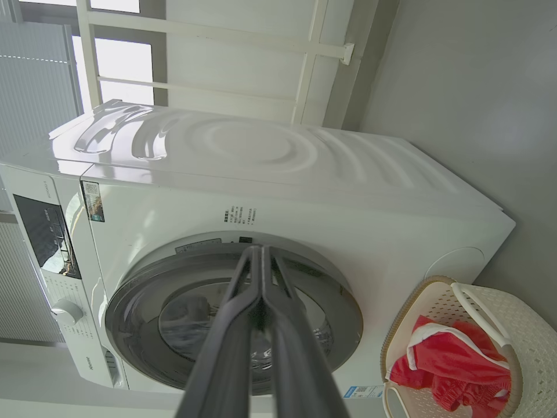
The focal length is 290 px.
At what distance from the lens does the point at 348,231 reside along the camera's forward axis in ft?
1.43

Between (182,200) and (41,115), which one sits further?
(41,115)

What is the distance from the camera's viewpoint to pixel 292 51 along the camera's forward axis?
105.2cm

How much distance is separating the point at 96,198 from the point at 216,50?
2.991ft

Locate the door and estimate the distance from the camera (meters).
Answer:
(141, 320), 0.470 meters

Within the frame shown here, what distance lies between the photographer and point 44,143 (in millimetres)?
407

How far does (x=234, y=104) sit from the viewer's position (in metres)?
1.13

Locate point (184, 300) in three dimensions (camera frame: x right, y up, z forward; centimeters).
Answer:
(-16.2, -15.8, 48.3)

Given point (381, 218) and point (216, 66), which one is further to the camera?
point (216, 66)

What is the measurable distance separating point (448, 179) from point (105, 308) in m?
0.65

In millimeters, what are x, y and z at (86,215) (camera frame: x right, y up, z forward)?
(-267, -9, 372)

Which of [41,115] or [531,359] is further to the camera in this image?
[41,115]

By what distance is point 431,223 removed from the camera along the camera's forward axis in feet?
1.44

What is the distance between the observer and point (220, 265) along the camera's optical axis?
0.40 meters

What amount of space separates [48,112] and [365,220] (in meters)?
1.45

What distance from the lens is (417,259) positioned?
48.1 centimetres

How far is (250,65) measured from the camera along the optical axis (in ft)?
3.61

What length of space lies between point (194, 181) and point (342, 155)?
0.30 metres
